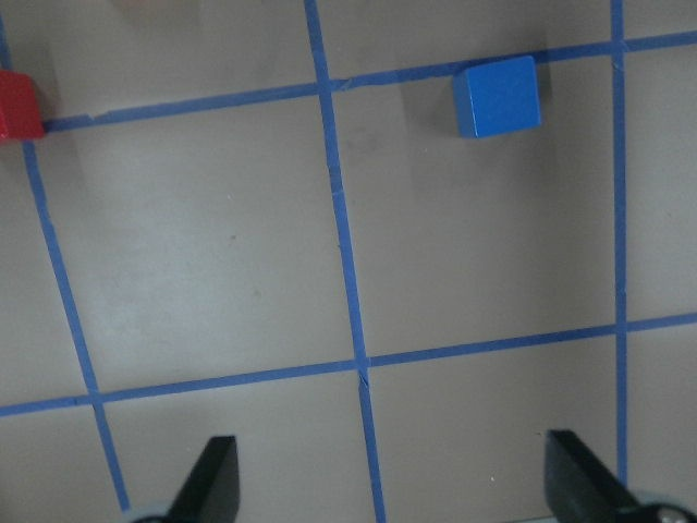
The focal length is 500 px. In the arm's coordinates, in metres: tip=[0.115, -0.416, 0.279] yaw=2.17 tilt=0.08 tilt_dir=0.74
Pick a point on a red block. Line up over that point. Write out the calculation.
Red block: at (20, 119)
Going straight down, the gripper lands at: (361, 270)
Gap right in the image ≈ -0.258 m
Gap up in the image ≈ 0.128 m
Image right, in the arm's axes = (cos(yaw), sin(yaw)) = (cos(2.17), sin(2.17)) = (-0.564, 0.826)
Image up, in the arm's axes = (-sin(yaw), cos(yaw)) = (-0.826, -0.564)
Move = gap right × image right + gap up × image up = -0.258 × (-0.564, 0.826) + 0.128 × (-0.826, -0.564) = (0.040, -0.285) m
Goal = tip + move = (0.115, -0.416) + (0.040, -0.285) = (0.155, -0.701) m
Distance to move = √(0.040² + (-0.285)²) = 0.288 m
Lined up before the move (within 0.02 m)? 0.288 ≥ 0.02, so no
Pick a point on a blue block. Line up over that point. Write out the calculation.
Blue block: at (497, 98)
Going straight down, the gripper lands at: (361, 270)
Gap right in the image ≈ 0.097 m
Gap up in the image ≈ 0.136 m
Image right, in the arm's axes = (cos(yaw), sin(yaw)) = (cos(2.17), sin(2.17)) = (-0.564, 0.826)
Image up, in the arm's axes = (-sin(yaw), cos(yaw)) = (-0.826, -0.564)
Move = gap right × image right + gap up × image up = 0.097 × (-0.564, 0.826) + 0.136 × (-0.826, -0.564) = (-0.167, 0.003) m
Goal = tip + move = (0.115, -0.416) + (-0.167, 0.003) = (-0.052, -0.413) m
Distance to move = √((-0.167)² + 0.003²) = 0.167 m
Lined up before the move (within 0.02 m)? 0.167 ≥ 0.02, so no
